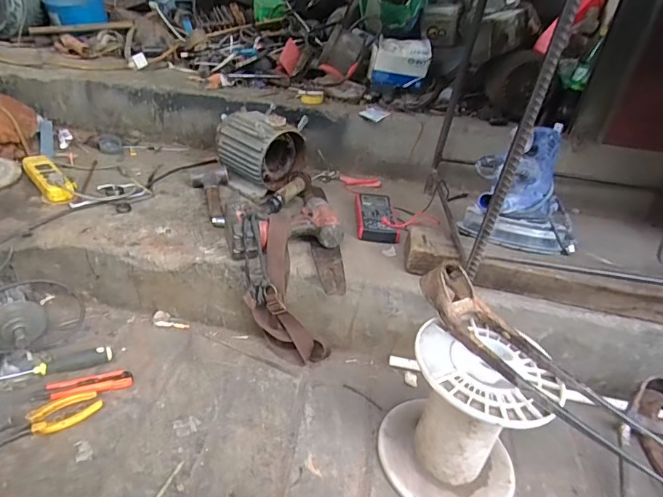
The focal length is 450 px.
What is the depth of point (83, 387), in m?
0.770
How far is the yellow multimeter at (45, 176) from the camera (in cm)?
105.1
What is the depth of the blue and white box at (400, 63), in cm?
133.0
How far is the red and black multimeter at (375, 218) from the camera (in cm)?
104.0
